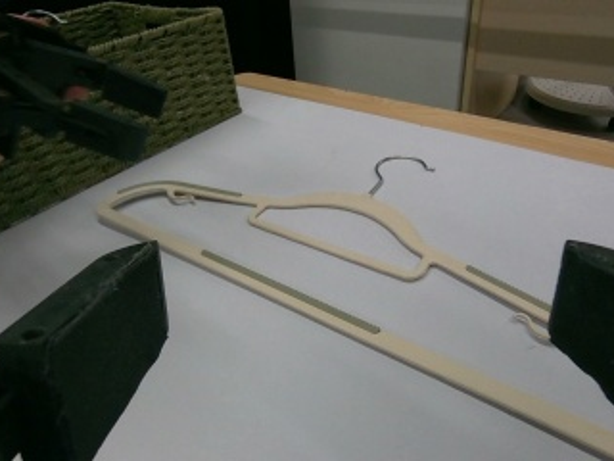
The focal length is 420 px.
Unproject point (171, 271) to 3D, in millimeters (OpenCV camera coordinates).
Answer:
(-99, 30, 310)

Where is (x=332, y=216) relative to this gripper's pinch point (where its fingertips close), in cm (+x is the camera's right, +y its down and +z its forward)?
(0.9, -1.8, 23.0)

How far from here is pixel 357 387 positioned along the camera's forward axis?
0.219m

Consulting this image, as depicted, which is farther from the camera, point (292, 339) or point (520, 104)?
point (520, 104)

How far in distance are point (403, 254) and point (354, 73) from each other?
1.484 metres

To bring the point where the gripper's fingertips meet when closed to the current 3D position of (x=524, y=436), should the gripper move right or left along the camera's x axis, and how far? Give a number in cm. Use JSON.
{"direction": "right", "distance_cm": 8.8}

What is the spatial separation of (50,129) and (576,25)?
55.32 inches

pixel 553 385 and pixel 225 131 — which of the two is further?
pixel 225 131

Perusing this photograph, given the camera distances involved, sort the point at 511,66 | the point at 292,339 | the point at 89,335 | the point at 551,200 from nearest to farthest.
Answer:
the point at 89,335
the point at 292,339
the point at 551,200
the point at 511,66

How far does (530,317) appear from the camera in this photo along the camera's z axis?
0.238 metres

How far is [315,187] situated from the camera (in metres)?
0.380

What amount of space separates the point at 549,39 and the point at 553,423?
1.367 metres

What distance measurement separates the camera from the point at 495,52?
1.328 m

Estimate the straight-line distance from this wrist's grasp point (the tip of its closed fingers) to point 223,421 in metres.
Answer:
0.147

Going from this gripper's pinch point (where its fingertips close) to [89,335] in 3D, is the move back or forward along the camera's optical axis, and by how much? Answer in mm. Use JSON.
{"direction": "back", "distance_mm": 46}

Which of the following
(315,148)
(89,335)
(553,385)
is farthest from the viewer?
(315,148)

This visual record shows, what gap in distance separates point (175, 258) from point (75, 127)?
0.406 ft

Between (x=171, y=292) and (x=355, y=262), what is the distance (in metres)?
0.130

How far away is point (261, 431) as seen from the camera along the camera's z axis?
0.206 meters

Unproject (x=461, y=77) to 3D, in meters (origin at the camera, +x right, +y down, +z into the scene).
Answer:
(0.533, -0.526, 1.416)

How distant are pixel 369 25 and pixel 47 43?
141.3 centimetres

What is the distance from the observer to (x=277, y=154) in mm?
437

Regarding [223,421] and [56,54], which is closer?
[223,421]

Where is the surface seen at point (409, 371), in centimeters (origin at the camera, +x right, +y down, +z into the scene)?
(5.5, 7.6, 22.2)

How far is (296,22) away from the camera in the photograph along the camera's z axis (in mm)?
1648

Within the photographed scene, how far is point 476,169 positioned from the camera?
1.219ft

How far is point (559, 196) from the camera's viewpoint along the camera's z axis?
1.069ft
